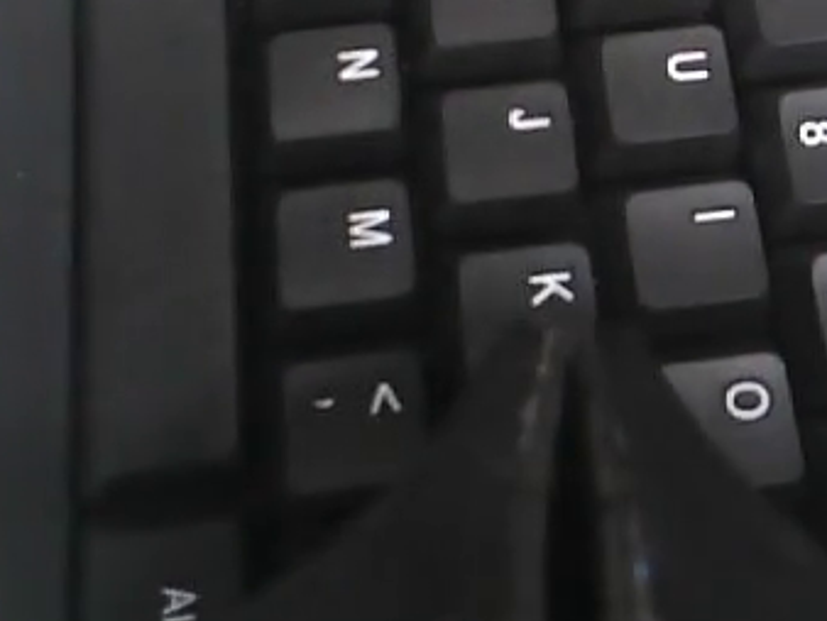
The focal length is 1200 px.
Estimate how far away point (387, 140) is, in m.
0.134
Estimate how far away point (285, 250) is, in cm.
13.0
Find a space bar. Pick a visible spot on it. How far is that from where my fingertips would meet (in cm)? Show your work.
Where the fingertips would meet: pixel (568, 477), depth ≈ 12.0 cm
Space bar: pixel (160, 394), depth ≈ 12.6 cm
Forward = object depth − fingertip depth = 12.6 − 12.0 = 0.6 cm
Right of the fingertips ≈ -4.2 cm
Down from the fingertips ≈ -0.7 cm
Straight-line distance = √(forward² + right² + down²) = √(0.6² + (-4.2)² + (-0.7)²) = 4.3 cm
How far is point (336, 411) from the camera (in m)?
0.124
